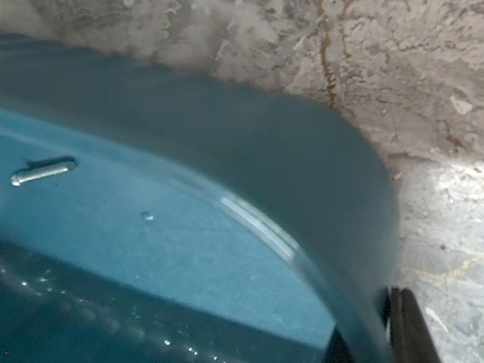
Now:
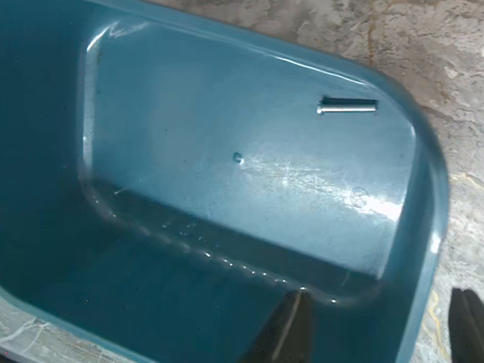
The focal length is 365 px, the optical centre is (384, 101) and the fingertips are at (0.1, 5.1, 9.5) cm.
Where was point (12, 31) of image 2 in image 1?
out of view
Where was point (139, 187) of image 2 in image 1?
[50, 250]
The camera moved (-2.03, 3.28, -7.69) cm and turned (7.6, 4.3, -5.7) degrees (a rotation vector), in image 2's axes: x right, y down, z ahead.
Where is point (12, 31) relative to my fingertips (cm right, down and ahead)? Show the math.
In image 1: out of view, so can't triangulate
Depth by eye ≈ 18.1 cm
Right of the camera ≈ -18.5 cm
Down from the camera ≈ -3.3 cm
Offset = (right, down, depth) - fingertips = (-18.5, -3.3, 18.1) - (0.1, 5.1, 9.5) = (-18.6, -8.4, 8.6) cm
Between the fingers? no
